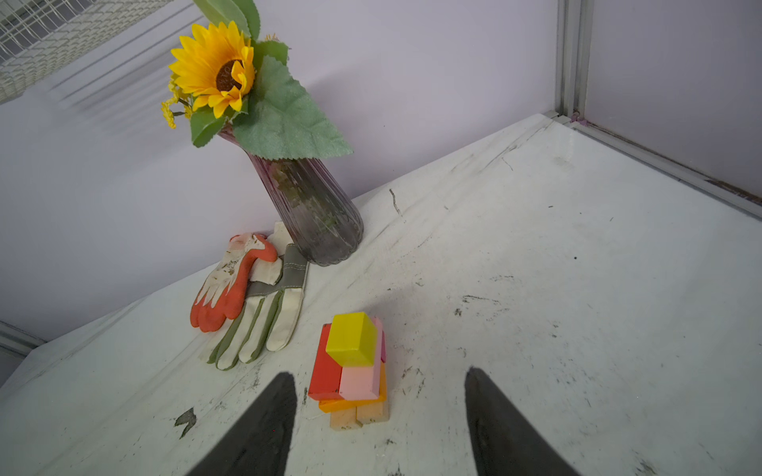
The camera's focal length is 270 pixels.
<question>If depth keying removed only the more distant of the pink block at pixel <361, 379> and the orange-and-white glove, would the orange-and-white glove stay in the picture? Answer in JSON.</question>
<answer>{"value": "no"}</answer>
<question>To push the orange-and-white glove away from the gripper, which side of it should your hand go on, left or right, as seen from the camera? Answer in JSON.</question>
<answer>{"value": "right"}</answer>
<question>Drawing a vertical line through the orange-and-white glove, how many of the pink block at pixel <361, 379> and the orange-and-white glove lie strictly to its right in the picture: one or none? Answer in JSON.</question>
<answer>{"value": "one"}</answer>
<question>If the two objects were actually the same size, which would look bigger in the image, the yellow block at pixel <350, 348> or the orange-and-white glove? Answer in JSON.</question>
<answer>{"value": "the yellow block"}</answer>
